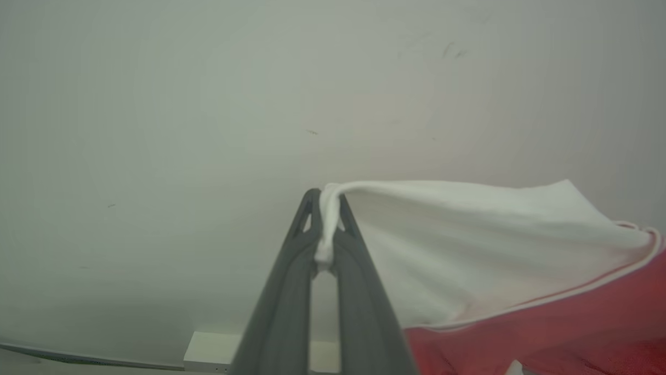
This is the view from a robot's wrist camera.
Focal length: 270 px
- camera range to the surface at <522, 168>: 279 millimeters
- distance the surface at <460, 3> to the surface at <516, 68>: 77 millimeters
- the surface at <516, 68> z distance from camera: 232 millimeters
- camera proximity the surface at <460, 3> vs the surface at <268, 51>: the surface at <460, 3>
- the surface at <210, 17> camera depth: 230 millimeters
